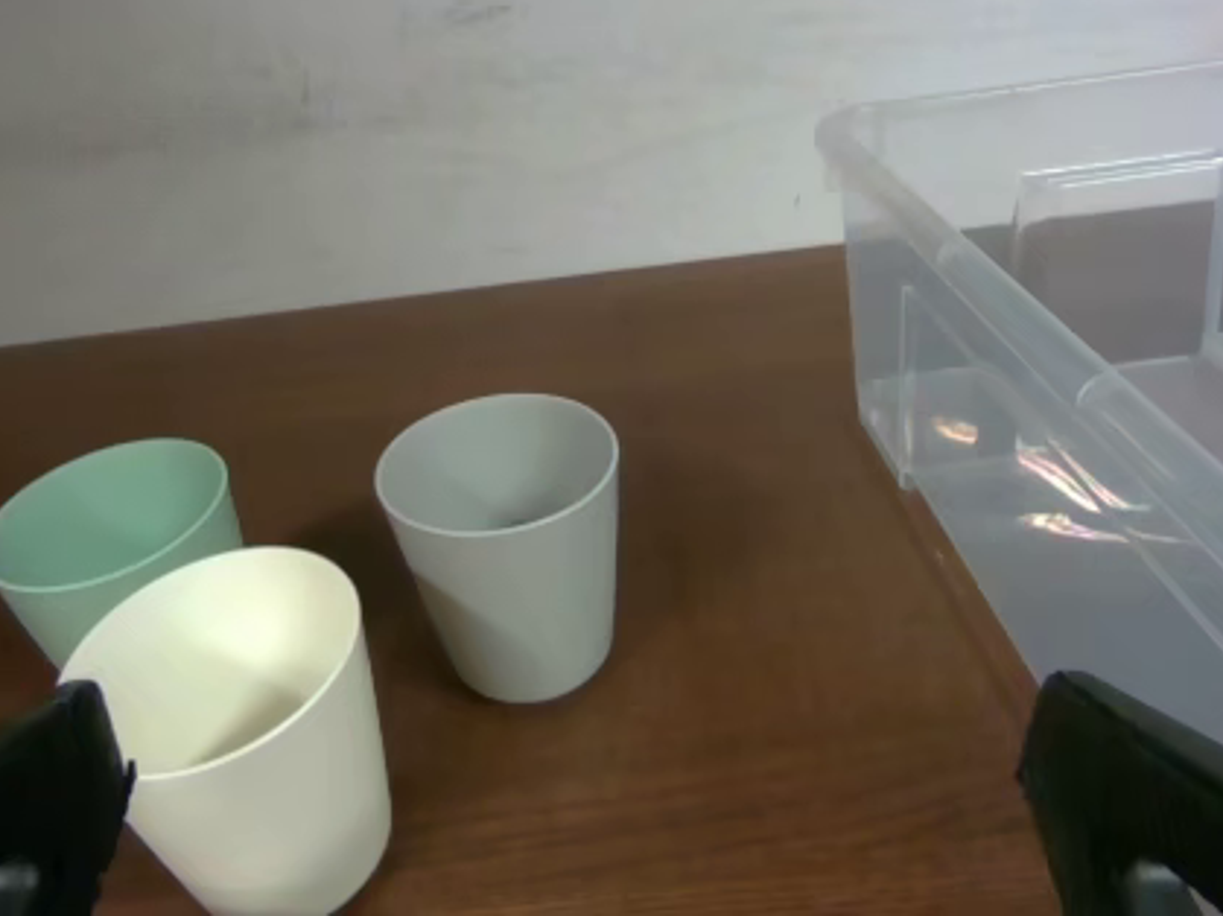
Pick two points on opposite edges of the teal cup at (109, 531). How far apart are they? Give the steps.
Physical size ~ 7.7 cm
Opposite edges: (7, 599), (219, 459)
Size in the image = sqrt((219 - 7)**2 + (599 - 459)**2) = 254 px
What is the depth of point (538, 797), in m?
0.287
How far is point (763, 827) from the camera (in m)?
0.270
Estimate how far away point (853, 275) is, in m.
0.402
